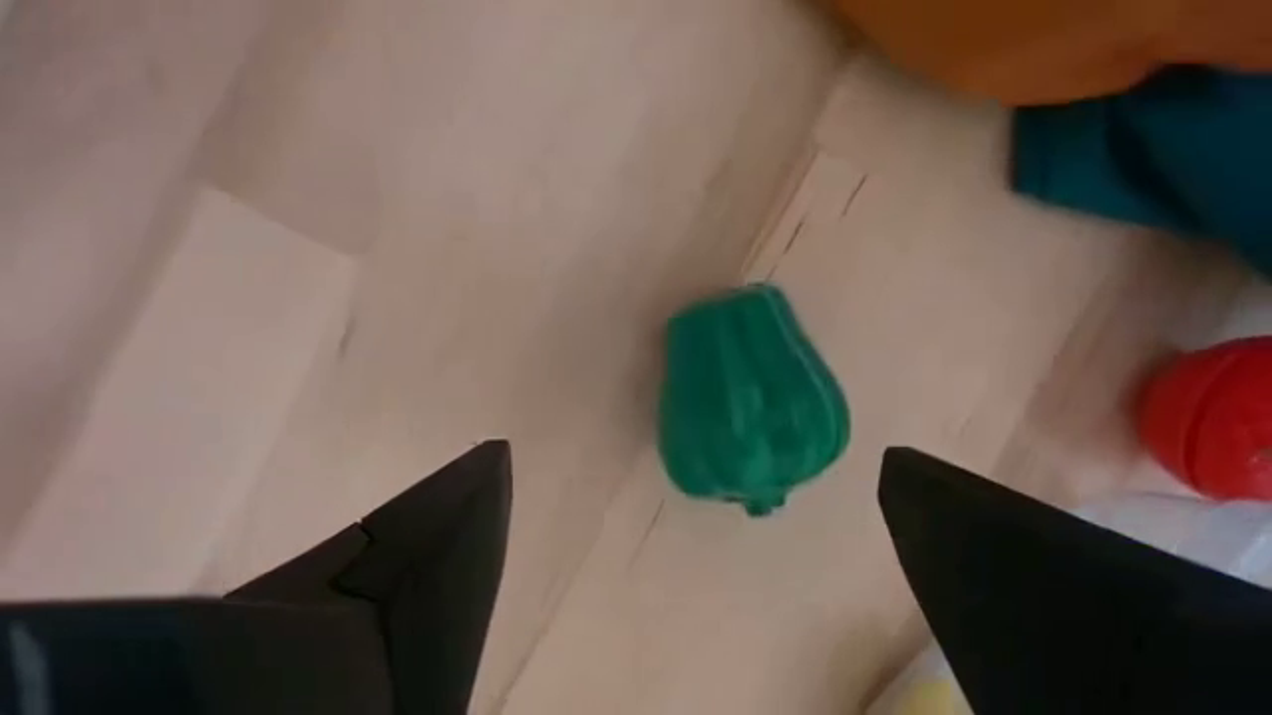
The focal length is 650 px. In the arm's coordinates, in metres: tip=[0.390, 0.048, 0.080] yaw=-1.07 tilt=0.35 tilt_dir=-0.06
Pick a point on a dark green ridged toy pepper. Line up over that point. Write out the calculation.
Dark green ridged toy pepper: pixel (752, 408)
Spot straight below the gripper: (616, 410)
Gap right in the picture ≈ 0.027 m
Gap up in the picture ≈ 0.005 m
Picture right, in the arm's axes = (cos(yaw), sin(yaw)) = (cos(-1.07), sin(-1.07)) = (0.480, -0.877)
Picture up, in the arm's axes = (-sin(yaw), cos(yaw)) = (0.877, 0.480)
Move = gap right * picture right + gap up * picture up = 0.027 * (0.480, -0.877) + 0.005 * (0.877, 0.480) = (0.017, -0.021) m
Goal = tip + move = (0.390, 0.048) + (0.017, -0.021) = (0.407, 0.027) m
Length of the move = sqrt(0.017^2 + (-0.021)^2) = 0.027 m
Lined up to begin with (within 0.02 m)? 0.027 >= 0.02, so no
